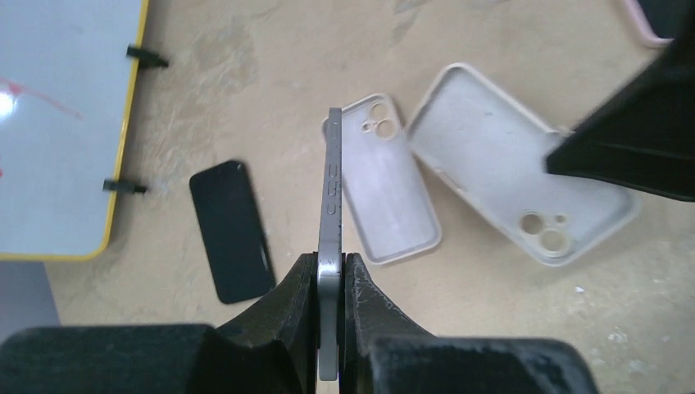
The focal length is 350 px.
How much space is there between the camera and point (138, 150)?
421mm

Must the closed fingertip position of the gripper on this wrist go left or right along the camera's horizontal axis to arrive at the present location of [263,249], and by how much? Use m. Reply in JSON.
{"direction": "left", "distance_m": 0.084}

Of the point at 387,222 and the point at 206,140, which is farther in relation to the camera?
the point at 206,140

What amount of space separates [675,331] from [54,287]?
670 millimetres

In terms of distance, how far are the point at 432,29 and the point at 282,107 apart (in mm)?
164

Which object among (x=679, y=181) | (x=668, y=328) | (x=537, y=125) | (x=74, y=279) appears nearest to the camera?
(x=679, y=181)

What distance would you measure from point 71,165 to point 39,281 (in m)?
0.215

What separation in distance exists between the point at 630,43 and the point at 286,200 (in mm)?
326

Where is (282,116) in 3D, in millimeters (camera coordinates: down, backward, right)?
(-87, -366, -73)

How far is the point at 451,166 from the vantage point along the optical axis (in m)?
0.269

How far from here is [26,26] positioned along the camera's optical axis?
0.338 m

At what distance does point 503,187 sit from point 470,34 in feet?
0.501

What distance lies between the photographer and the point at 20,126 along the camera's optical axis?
34.7 centimetres

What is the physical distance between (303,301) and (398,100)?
274 millimetres

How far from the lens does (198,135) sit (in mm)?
396

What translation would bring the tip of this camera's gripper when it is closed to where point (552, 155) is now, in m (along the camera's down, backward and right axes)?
(-0.053, -0.070, 0.133)

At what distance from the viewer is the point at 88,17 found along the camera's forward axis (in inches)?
14.24

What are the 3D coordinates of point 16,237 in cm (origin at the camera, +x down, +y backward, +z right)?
(3.8, -35.8, -34.5)

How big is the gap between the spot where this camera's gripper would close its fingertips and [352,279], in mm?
41

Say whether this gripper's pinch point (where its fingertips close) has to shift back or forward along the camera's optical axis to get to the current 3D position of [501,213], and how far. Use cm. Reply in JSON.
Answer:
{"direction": "forward", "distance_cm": 10.8}

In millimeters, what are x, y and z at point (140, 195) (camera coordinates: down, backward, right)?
(-6, -420, -255)

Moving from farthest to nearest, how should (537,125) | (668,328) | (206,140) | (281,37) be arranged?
(206,140) > (281,37) > (668,328) > (537,125)

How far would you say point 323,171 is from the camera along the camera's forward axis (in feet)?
1.154

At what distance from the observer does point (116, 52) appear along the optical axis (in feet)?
1.246

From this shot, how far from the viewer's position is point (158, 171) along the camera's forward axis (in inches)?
16.22

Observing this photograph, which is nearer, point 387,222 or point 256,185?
point 387,222
